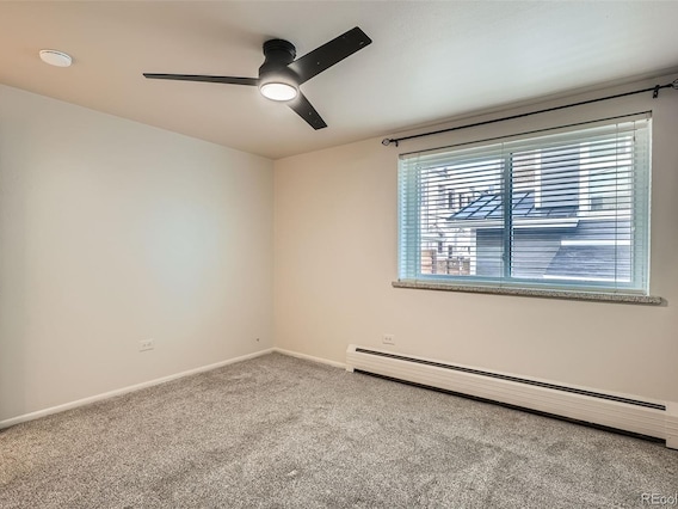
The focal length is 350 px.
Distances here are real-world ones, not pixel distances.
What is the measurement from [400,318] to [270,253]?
75.9 inches

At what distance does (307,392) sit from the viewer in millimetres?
3121

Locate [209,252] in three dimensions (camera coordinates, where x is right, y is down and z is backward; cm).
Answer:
(-142, -2, -382)

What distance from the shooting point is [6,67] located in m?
2.25

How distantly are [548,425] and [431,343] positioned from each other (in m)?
1.08

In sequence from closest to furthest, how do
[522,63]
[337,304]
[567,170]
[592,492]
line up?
1. [592,492]
2. [522,63]
3. [567,170]
4. [337,304]

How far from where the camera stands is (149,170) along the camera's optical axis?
3.29m

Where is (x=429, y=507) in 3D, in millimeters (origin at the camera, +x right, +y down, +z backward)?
(441, 1236, -1705)

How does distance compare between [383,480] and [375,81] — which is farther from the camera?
[375,81]

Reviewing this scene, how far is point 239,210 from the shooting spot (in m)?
4.11

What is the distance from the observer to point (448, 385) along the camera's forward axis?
3.08 meters

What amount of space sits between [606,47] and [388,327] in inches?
106

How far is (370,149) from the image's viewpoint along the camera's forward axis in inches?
145

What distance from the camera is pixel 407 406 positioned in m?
2.84

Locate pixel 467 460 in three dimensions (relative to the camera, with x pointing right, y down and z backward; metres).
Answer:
(0.77, 1.24, -2.09)

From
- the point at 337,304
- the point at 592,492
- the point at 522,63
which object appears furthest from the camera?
the point at 337,304

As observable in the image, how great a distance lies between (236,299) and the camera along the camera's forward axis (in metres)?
4.09

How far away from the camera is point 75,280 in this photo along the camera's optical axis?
2.84 m

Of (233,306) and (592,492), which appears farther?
(233,306)

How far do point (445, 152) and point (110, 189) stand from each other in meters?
3.02

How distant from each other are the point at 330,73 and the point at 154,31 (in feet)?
3.36

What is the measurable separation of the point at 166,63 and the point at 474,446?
3.13 metres

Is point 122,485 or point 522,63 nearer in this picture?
point 122,485
